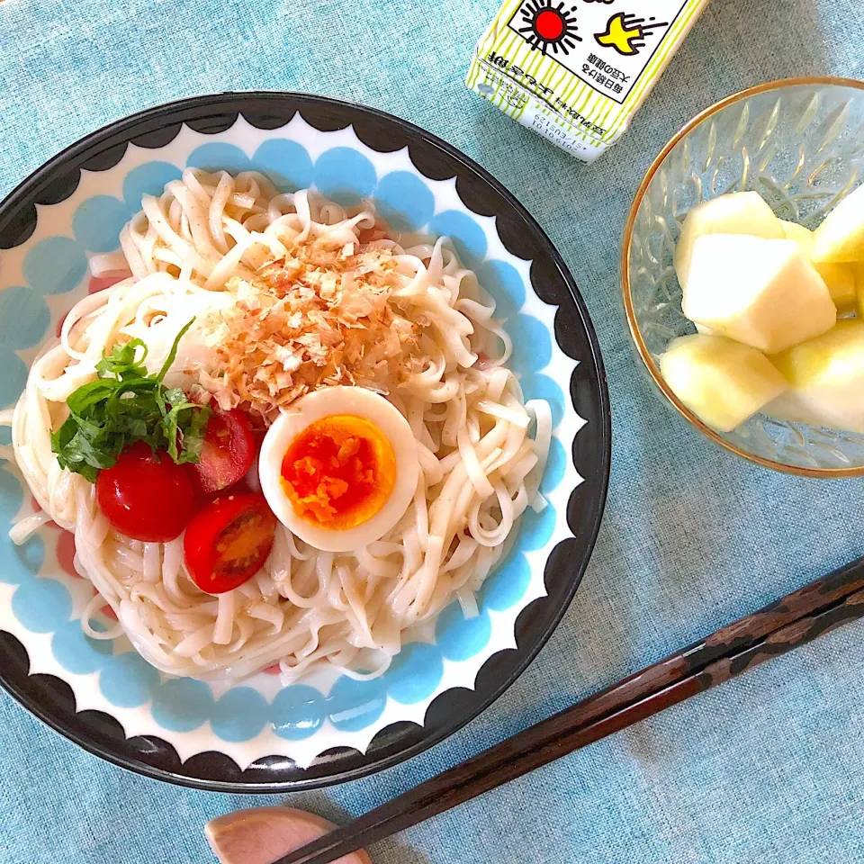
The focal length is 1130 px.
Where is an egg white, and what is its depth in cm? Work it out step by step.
Location: (318, 412)
Edges: (321, 549), (355, 387)
Span in pixels = √((355 - 321)² + (549 - 387)²) = 166 px
Physical span ≈ 4.7 cm
Depth = focal length · physical span / span in pixels = 1130 · 4.7 / 166 = 32.0 cm
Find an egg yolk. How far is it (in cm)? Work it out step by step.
Location: (339, 472)
Edges: (300, 516), (377, 427)
Span in pixels = √((377 - 300)² + (516 - 427)²) = 118 px
Physical span ≈ 3.3 cm
Depth = focal length · physical span / span in pixels = 1130 · 3.3 / 118 = 31.6 cm
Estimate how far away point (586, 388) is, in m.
0.316
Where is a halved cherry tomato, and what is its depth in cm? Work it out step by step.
Location: (229, 541)
Edges: (197, 585), (262, 495)
Span in pixels = √((262 - 197)² + (585 - 495)²) = 111 px
Physical span ≈ 3.2 cm
Depth = focal length · physical span / span in pixels = 1130 · 3.2 / 111 = 32.6 cm
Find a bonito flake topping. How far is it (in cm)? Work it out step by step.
Location: (311, 329)
Edges: (198, 376), (401, 283)
Span in pixels = √((401 - 198)² + (376 - 283)²) = 223 px
Physical span ≈ 6.2 cm
Depth = focal length · physical span / span in pixels = 1130 · 6.2 / 223 = 31.4 cm
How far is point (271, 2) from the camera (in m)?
0.347
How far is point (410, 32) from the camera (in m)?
0.348
